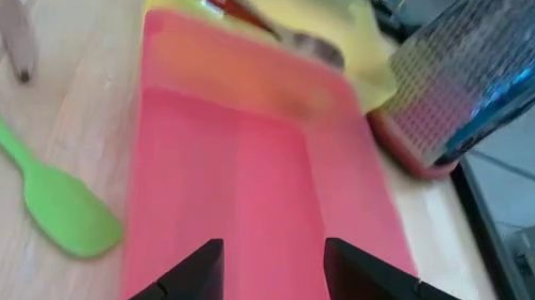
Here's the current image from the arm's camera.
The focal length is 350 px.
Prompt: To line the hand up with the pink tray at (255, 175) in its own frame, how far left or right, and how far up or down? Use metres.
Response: 0.002 m to the right; 0.038 m down.

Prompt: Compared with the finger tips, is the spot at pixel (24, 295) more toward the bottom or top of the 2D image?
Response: Bottom.

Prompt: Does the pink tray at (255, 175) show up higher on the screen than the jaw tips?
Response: Yes.

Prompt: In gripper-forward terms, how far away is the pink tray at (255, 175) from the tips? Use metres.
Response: Around 0.194 m.

